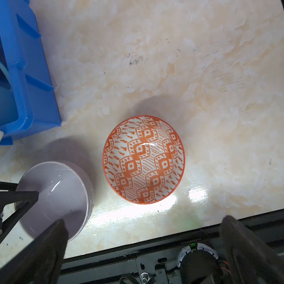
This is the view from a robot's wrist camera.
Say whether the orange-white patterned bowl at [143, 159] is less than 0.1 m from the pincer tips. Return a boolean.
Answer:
false
